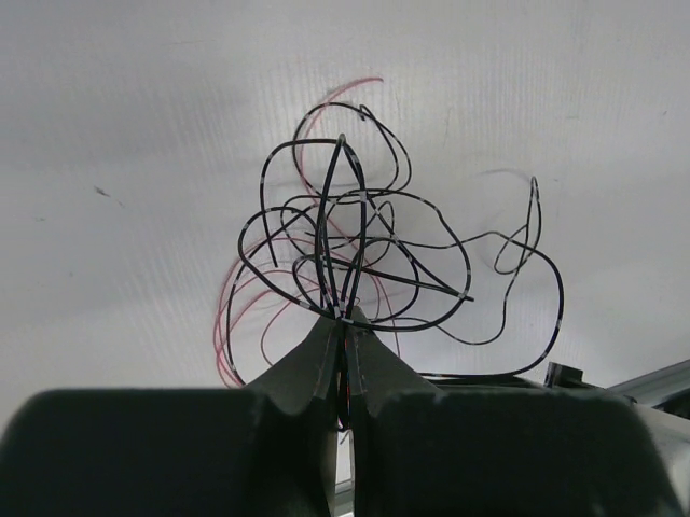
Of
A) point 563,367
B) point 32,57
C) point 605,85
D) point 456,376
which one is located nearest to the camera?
point 32,57

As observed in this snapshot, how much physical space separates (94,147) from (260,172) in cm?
8.3

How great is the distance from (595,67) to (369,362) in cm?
28.6

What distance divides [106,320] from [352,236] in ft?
0.505

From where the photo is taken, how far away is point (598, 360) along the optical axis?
1.294ft

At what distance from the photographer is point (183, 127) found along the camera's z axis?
21.8 cm

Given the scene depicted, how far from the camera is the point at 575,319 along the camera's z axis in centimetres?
36.2

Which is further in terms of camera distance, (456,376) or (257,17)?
(456,376)

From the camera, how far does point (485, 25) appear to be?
0.244 metres

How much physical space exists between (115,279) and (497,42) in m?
0.262

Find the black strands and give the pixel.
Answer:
(357,232)

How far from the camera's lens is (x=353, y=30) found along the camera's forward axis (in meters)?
0.224

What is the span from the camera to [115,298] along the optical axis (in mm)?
241

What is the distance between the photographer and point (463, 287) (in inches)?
12.27

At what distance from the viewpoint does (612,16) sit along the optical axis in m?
0.266

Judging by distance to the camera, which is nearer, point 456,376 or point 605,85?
point 605,85

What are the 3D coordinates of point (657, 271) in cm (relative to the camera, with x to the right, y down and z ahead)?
(27.4, 0.6, 37.1)

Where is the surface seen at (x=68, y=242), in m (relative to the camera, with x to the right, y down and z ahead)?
(-0.149, -0.012, 0.223)
